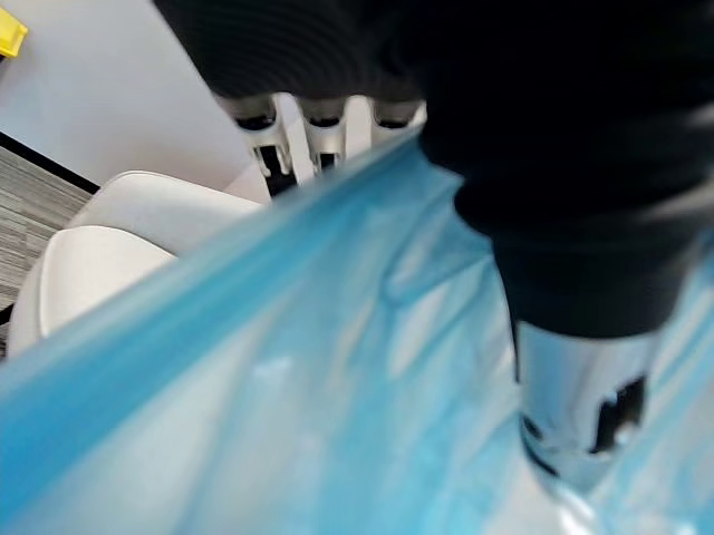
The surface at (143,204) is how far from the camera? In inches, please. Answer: approximately 27 in
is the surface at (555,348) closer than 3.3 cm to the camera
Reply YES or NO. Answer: NO
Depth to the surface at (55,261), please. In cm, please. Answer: approximately 55 cm
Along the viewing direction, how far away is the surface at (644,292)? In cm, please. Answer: approximately 6 cm
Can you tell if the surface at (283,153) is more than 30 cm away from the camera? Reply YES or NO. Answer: NO
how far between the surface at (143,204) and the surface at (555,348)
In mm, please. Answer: approximately 818 mm
